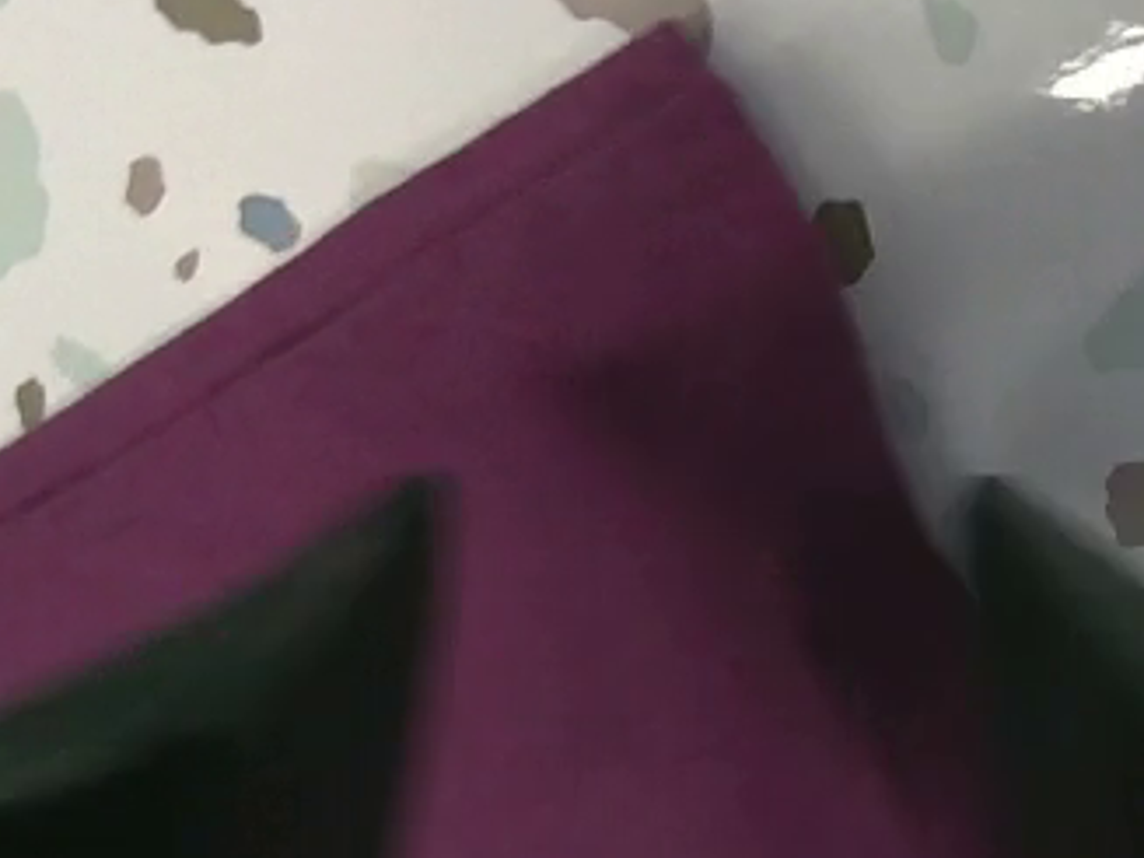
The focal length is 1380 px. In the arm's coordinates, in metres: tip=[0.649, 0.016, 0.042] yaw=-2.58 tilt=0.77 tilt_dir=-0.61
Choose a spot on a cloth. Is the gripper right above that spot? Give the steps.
Cloth: at (446, 362)
Going straight down, the gripper lands at: (768, 458)
Gap right in the image ≈ -0.045 m
Gap up in the image ≈ 0.009 m
Image right, in the arm's axes = (cos(yaw), sin(yaw)) = (cos(-2.58), sin(-2.58)) = (-0.846, -0.533)
Image up, in the arm's axes = (-sin(yaw), cos(yaw)) = (0.533, -0.846)
Move = gap right * image right + gap up * image up = -0.045 * (-0.846, -0.533) + 0.009 * (0.533, -0.846) = (0.043, 0.016) m
Target = tip + move = (0.649, 0.016) + (0.043, 0.016) = (0.692, 0.032) m
Length of the move = sqrt(0.043^2 + 0.016^2) = 0.046 m
Lined up (within 0.02 m)? 0.046 >= 0.02, so no
